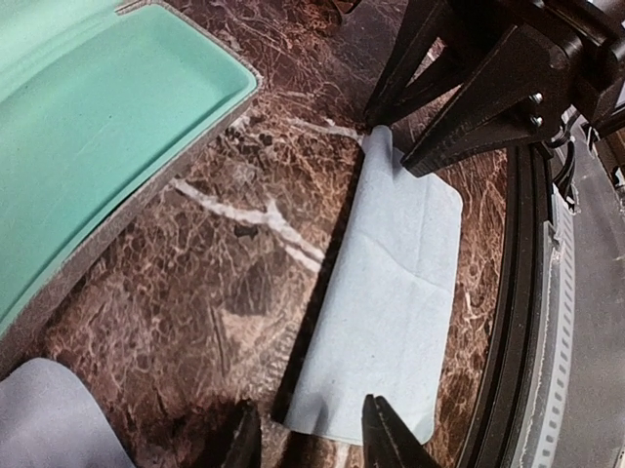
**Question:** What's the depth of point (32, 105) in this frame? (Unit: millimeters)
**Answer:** 86 millimeters.

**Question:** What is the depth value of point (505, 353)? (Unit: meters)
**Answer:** 0.163 meters.

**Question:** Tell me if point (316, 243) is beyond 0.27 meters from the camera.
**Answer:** No.

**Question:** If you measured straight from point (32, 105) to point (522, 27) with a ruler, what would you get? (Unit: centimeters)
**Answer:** 17.6 centimeters.

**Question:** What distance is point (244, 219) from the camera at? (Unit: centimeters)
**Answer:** 11.5 centimeters.

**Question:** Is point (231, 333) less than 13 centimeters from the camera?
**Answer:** Yes.

